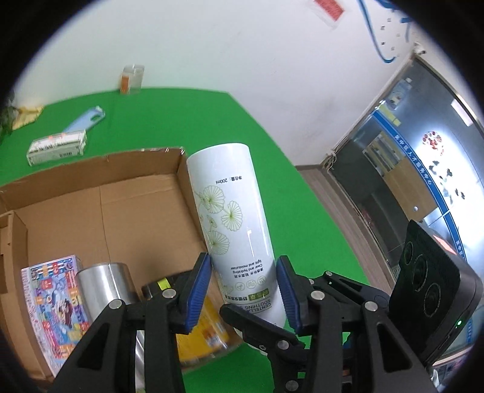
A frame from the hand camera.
If the photo were rotated 360 degrees, which side would the cardboard box near (126, 208) end up on, left or right?
left
If the camera pans right, will the cardboard box near (126, 208) drift toward the middle of the frame?
no
